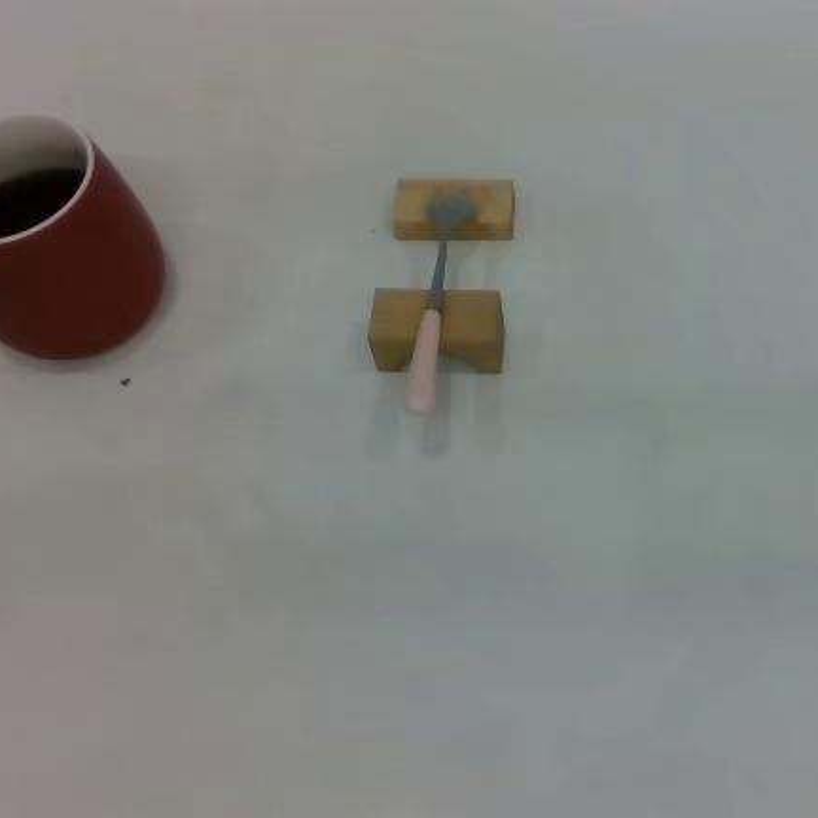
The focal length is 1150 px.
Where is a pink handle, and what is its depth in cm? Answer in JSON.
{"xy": [421, 396], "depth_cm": 50.3}
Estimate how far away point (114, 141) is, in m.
0.639
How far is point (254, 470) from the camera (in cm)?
53.7
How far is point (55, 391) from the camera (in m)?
0.558
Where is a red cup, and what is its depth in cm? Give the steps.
Position in the image: (71, 284)
Edge pixels: (72, 125), (72, 358)
Apparent size = 358 - 125 = 233 px
True size ≈ 10.9 cm
Distance from the camera = focal length · true size / apparent size = 1150 · 10.9 / 233 = 53.8 cm
